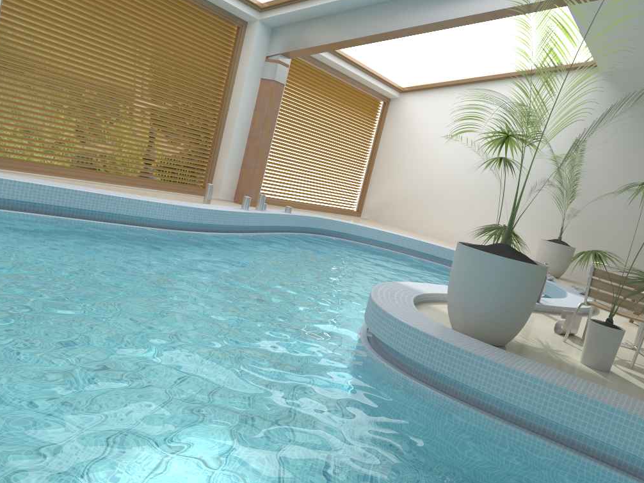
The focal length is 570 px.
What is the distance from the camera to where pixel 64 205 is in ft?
20.2

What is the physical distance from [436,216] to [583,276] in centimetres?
340

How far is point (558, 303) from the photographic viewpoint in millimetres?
6595

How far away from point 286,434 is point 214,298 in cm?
210

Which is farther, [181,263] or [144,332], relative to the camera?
[181,263]

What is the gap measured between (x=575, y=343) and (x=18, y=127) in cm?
686

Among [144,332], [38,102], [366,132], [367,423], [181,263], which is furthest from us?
[366,132]

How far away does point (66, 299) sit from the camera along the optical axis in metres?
3.59

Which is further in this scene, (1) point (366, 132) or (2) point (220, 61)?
(1) point (366, 132)

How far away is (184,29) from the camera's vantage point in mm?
8764

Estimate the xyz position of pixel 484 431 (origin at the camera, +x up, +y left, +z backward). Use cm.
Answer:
(-105, -90, -314)

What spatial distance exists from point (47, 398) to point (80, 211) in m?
4.43

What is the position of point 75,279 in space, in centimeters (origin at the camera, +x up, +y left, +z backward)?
(-27, 177, -407)

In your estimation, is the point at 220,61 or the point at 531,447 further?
the point at 220,61

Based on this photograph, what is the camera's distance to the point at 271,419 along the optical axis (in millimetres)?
2643

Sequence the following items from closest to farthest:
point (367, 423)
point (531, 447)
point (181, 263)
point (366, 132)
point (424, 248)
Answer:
point (367, 423) → point (531, 447) → point (181, 263) → point (424, 248) → point (366, 132)

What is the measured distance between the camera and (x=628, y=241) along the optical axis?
11038mm

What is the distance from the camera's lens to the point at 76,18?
739 centimetres

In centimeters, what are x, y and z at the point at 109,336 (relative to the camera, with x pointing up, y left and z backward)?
(-53, 119, -316)

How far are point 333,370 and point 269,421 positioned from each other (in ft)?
3.06

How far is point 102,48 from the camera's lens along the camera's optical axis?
776 cm

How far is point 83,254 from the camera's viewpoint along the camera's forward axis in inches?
190

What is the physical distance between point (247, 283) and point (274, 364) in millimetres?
1956
